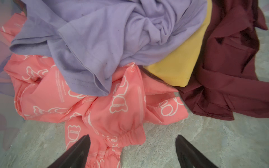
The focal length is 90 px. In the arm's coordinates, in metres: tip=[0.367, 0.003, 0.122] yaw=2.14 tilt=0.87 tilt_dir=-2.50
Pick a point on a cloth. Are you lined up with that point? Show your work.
Cloth: pixel (101, 110)
Going straight down, the gripper lands at: (134, 135)
Gap right in the image ≈ -0.050 m
Gap up in the image ≈ 0.035 m
Image right, in the arm's axes = (cos(yaw), sin(yaw)) = (cos(2.14), sin(2.14)) = (-0.539, 0.842)
Image up, in the arm's axes = (-sin(yaw), cos(yaw)) = (-0.842, -0.539)
Move = gap right · image right + gap up · image up = -0.050 · (-0.539, 0.842) + 0.035 · (-0.842, -0.539) = (-0.003, -0.061) m
New position = tip + move = (0.367, 0.003) + (-0.003, -0.061) = (0.364, -0.058) m
Length of the move = √((-0.003)² + (-0.061)²) = 0.061 m
Lined up (within 0.02 m)? 0.061 ≥ 0.02, so no
